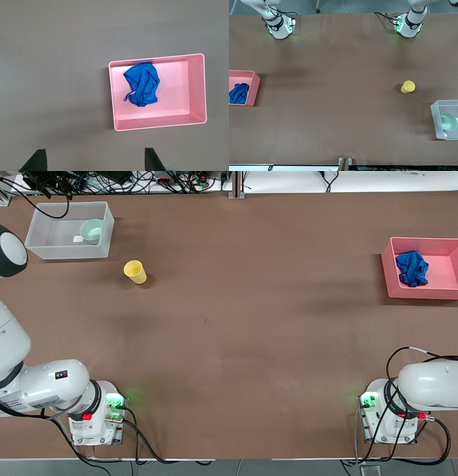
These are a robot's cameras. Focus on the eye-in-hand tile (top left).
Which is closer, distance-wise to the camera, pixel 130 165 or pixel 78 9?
pixel 78 9

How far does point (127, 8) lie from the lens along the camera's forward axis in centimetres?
64.5

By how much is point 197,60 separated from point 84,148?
0.548m

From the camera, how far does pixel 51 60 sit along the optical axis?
0.647 metres

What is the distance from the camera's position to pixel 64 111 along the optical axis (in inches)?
25.99

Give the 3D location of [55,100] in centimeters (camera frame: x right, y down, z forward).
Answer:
(-23.5, 6.1, 65.6)

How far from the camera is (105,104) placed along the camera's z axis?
664 mm

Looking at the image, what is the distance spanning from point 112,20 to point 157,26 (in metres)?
0.175

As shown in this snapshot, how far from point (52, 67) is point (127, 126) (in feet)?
1.216

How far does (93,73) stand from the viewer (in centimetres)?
65.6

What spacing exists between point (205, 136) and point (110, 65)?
48.8cm

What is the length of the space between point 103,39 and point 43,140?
0.473 meters

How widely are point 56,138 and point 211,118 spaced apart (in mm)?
635

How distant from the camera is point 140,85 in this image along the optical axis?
0.625 m

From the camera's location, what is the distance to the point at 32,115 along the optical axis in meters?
0.657

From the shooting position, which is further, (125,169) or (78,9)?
(125,169)

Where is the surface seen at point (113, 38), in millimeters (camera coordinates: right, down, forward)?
(-4, -182, 650)

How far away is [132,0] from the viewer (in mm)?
644

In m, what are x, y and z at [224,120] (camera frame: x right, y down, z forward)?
(0.445, 0.145, 0.685)

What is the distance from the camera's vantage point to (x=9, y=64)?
642 millimetres
